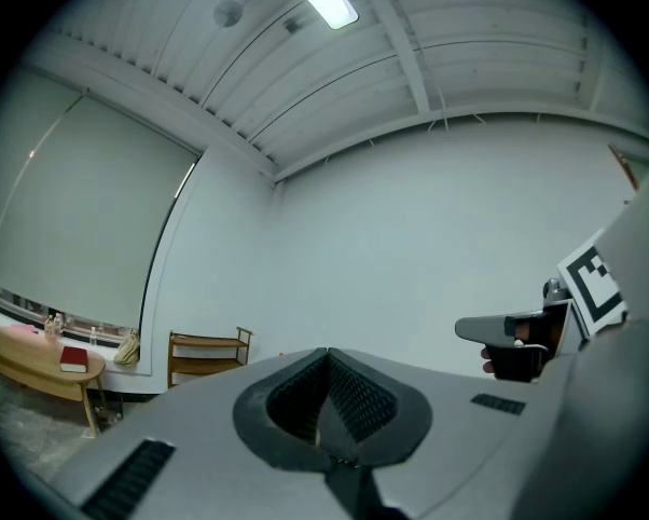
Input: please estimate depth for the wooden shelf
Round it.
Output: 1.2 metres
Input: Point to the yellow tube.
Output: I don't see any yellow tube in this image.
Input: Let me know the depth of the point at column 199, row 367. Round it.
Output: 1.1 metres
